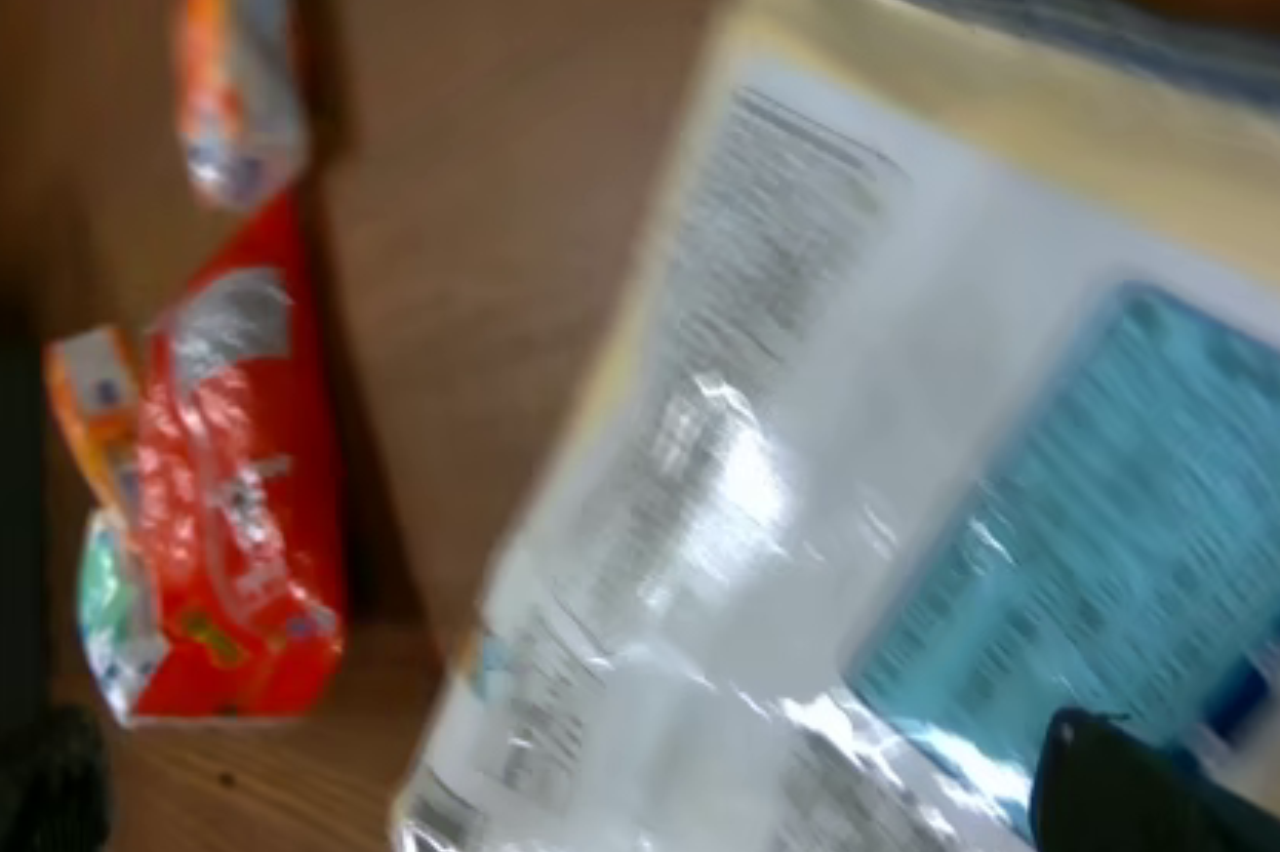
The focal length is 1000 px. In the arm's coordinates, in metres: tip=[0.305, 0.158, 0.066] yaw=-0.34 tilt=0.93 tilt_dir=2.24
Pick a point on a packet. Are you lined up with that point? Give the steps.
Packet: pixel (1069, 410)
Where the gripper would land, going straight down: (945, 639)
Gap right in the picture ≈ 0.016 m
Gap up in the picture ≈ 0.032 m
Picture right, in the arm's axes = (cos(yaw), sin(yaw)) = (cos(-0.34), sin(-0.34)) = (0.943, -0.333)
Picture up, in the arm's axes = (-sin(yaw), cos(yaw)) = (0.333, 0.943)
Move = gap right × picture right + gap up × picture up = 0.016 × (0.943, -0.333) + 0.032 × (0.333, 0.943) = (0.026, 0.025) m
New position = tip + move = (0.305, 0.158) + (0.026, 0.025) = (0.331, 0.183) m
Length of the move = √(0.026² + 0.025²) = 0.036 m
Lined up (within 0.02 m)? 0.036 ≥ 0.02, so no
